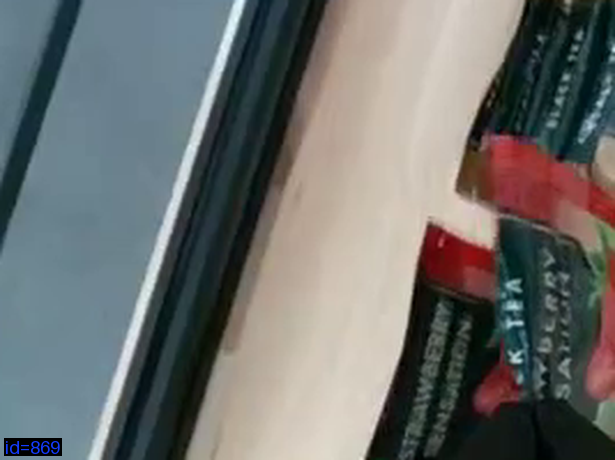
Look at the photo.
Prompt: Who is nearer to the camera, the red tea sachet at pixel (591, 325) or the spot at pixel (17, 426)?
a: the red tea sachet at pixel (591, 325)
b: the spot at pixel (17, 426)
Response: a

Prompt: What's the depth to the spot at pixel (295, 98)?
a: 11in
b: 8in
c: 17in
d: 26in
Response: a

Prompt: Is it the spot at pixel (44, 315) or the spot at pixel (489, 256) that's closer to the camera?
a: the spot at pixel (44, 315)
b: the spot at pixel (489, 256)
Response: b

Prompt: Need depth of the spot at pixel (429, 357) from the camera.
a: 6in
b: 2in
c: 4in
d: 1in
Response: a

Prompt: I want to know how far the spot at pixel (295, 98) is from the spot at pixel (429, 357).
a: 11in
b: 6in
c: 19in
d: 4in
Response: b

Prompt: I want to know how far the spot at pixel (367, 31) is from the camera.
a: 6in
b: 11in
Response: b

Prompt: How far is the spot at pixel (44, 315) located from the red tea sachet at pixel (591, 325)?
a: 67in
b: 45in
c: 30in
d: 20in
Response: a

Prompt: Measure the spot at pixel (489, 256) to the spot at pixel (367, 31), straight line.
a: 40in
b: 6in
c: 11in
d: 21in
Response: b

